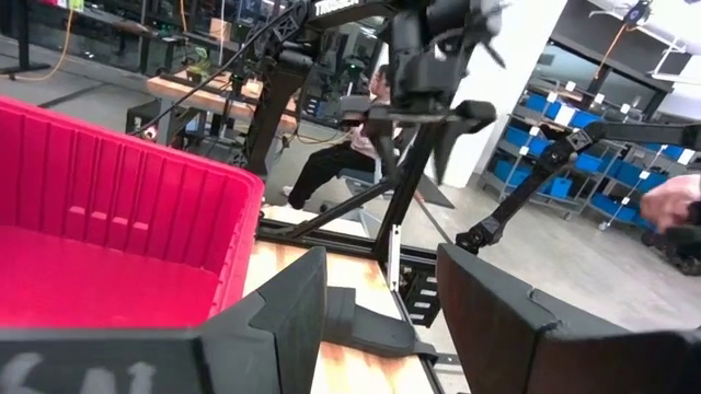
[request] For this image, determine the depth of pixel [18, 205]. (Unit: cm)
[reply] Looks like 56.0 cm.
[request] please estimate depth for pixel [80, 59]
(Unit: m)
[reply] I'd estimate 3.998 m.
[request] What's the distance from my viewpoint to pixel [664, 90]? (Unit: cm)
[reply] 511.3 cm, roughly.
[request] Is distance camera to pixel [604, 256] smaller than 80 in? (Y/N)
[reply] N
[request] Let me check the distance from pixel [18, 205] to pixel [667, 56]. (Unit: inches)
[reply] About 274.5 in, straight-line.
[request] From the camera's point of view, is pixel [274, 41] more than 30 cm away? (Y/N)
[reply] Y
